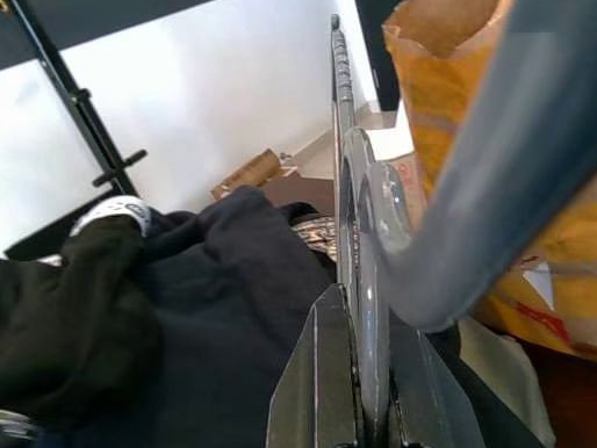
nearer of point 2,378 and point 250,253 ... Point 2,378.
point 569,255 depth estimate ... 27.3 centimetres.
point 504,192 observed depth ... 4.2 centimetres.
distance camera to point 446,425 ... 6.5 centimetres.
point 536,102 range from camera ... 4.0 centimetres.
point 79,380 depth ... 20.2 centimetres.
